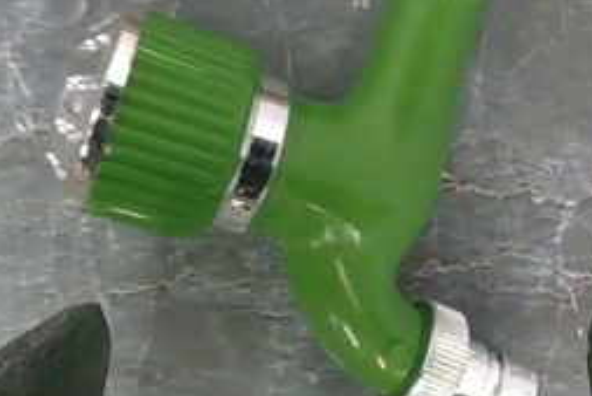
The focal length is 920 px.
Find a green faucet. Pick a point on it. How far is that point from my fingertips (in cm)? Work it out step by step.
Where the fingertips would meet: at (346, 329), depth ≈ 14.9 cm
Green faucet: at (179, 141), depth ≈ 14.8 cm
Forward = object depth - fingertip depth = 14.8 - 14.9 = -0.1 cm
Right of the fingertips ≈ -2.7 cm
Down from the fingertips ≈ -3.0 cm
Total distance = √(forward² + right² + down²) = √((-0.1)² + (-2.7)² + (-3.0)²) = 4.0 cm
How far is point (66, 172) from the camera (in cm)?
18.0
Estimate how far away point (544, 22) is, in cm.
19.8
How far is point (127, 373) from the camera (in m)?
0.184
